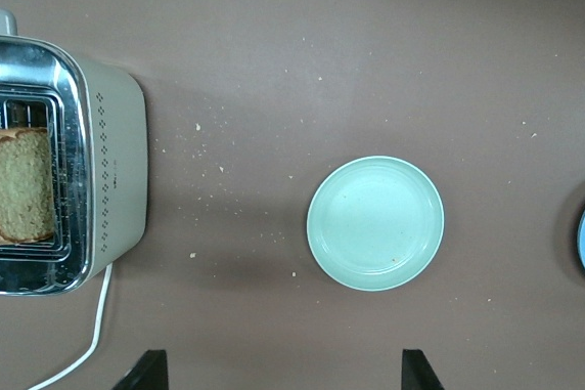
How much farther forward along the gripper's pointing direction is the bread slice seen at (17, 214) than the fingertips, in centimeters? About 19.7 cm, forward only.
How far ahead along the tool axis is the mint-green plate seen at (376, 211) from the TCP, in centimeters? 41.7 cm from the fingertips.
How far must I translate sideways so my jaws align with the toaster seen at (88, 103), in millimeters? Maybe 202 mm left.
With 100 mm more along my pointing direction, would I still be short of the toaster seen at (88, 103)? yes
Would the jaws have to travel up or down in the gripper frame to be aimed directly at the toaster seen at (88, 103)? In the gripper's own frame, the vertical direction toward the toaster seen at (88, 103) is up.
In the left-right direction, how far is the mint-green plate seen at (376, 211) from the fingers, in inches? Approximately 4.1 in right.
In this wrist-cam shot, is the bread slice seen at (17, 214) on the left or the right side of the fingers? Left, no doubt.
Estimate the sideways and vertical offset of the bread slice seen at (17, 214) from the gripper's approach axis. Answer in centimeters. Move the gripper 25.7 cm left and 3.9 cm up.
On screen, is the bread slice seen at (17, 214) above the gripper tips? Yes.
